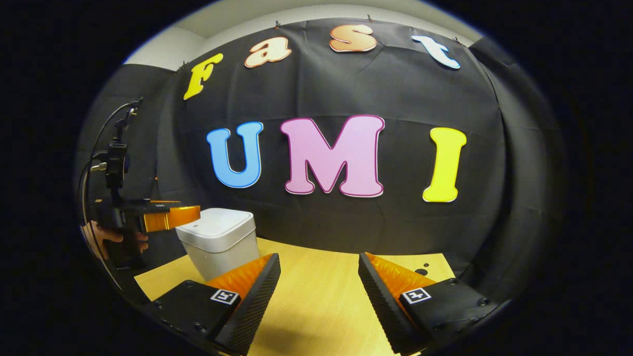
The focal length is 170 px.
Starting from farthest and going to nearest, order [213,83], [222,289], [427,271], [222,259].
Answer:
[213,83] > [427,271] > [222,259] > [222,289]

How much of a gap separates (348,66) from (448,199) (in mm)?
690

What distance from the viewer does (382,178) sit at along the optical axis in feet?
1.78

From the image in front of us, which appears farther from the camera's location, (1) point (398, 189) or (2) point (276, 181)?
(2) point (276, 181)

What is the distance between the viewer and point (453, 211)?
1.600ft

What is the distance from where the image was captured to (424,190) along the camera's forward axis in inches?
20.07

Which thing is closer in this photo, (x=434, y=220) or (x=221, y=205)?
(x=434, y=220)

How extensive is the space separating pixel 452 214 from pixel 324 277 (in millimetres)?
586

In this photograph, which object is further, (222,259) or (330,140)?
(330,140)

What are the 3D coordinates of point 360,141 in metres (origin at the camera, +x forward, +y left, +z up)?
(0.530, -0.147, 0.138)

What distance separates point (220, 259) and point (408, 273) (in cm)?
42.2

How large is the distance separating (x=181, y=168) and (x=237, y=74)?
657 mm

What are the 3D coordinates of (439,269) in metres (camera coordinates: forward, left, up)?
(0.452, -0.526, -0.430)

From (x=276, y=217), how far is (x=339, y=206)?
29.6cm

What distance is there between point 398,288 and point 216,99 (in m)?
0.90

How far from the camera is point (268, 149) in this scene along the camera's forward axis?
2.042 ft

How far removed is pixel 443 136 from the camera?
0.45m

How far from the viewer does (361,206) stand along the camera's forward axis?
1.932 ft

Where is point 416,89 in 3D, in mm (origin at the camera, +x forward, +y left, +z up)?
(449, -365, 374)

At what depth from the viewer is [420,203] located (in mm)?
524

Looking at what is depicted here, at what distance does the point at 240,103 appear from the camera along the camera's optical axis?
61.2 cm

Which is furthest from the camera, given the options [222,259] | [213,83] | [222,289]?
[213,83]

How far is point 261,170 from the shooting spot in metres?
0.65
